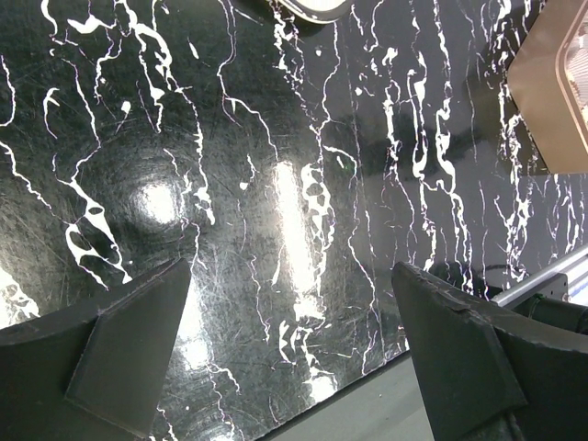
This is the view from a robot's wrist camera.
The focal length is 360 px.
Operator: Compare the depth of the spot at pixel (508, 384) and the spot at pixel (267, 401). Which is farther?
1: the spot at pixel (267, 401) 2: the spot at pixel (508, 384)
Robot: 1: the spot at pixel (267, 401)
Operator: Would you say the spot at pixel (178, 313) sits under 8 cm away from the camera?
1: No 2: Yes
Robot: 1: No
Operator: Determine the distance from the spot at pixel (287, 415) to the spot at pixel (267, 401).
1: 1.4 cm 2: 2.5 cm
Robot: 2: 2.5 cm
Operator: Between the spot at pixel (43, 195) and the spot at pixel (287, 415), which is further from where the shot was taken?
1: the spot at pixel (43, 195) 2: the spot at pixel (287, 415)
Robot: 2: the spot at pixel (287, 415)
